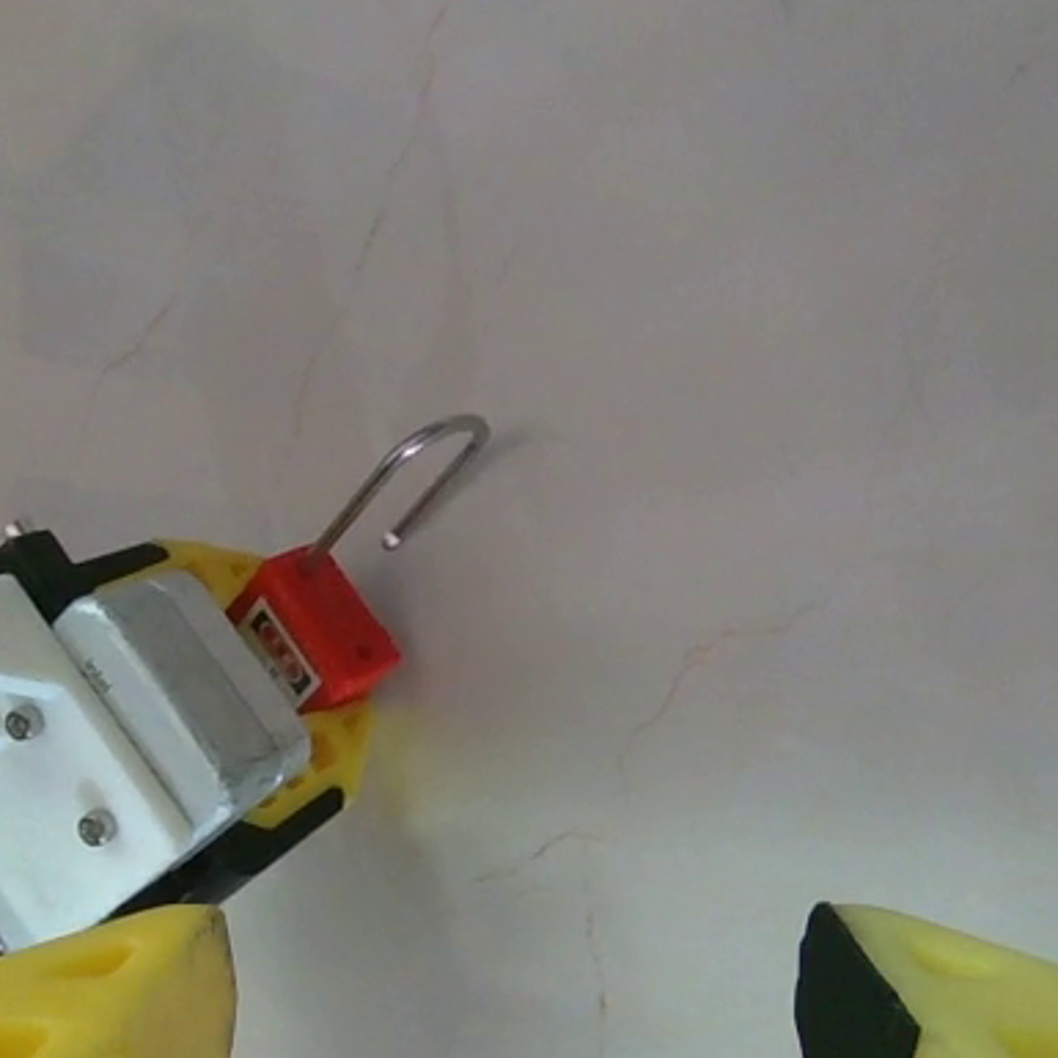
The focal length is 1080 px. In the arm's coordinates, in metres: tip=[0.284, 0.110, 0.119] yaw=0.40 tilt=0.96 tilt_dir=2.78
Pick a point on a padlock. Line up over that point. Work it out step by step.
Padlock: at (300, 614)
Going straight down, the gripper lands at: (1016, 854)
Offset right in the image ≈ -0.154 m
Offset up in the image ≈ 0.046 m
Image right, in the arm's axes = (cos(yaw), sin(yaw)) = (cos(0.40), sin(0.40)) = (0.921, 0.389)
Image up, in the arm's axes = (-sin(yaw), cos(yaw)) = (-0.389, 0.921)
Move = offset right · image right + offset up · image up = -0.154 · (0.921, 0.389) + 0.046 · (-0.389, 0.921) = (-0.160, -0.018) m
Goal = tip + move = (0.284, 0.110) + (-0.160, -0.018) = (0.124, 0.092) m
Distance to move = √((-0.160)² + (-0.018)²) = 0.161 m
Lined up before moving (within 0.02 m)? 0.161 ≥ 0.02, so no
